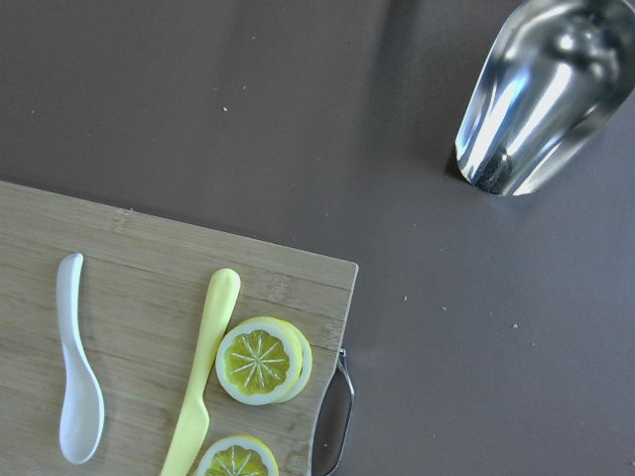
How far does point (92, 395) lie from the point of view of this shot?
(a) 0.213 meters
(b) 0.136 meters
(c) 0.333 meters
(c) 0.333 meters
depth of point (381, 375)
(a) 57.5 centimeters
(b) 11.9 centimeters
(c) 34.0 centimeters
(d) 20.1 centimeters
(c) 34.0 centimeters
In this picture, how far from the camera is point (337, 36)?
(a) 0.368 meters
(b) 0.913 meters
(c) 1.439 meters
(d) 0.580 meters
(a) 0.368 meters
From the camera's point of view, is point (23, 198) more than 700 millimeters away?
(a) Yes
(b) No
(b) No
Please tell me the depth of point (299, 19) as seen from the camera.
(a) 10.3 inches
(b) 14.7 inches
(b) 14.7 inches
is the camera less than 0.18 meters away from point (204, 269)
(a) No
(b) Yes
(a) No
